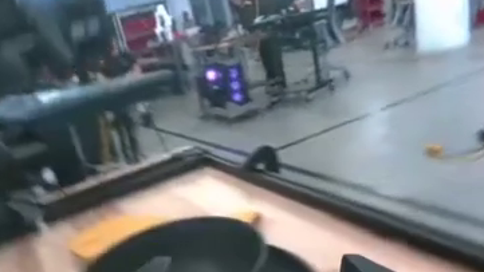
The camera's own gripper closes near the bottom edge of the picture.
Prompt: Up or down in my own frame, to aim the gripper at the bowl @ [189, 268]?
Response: down

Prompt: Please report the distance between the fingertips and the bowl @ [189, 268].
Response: 0.306m

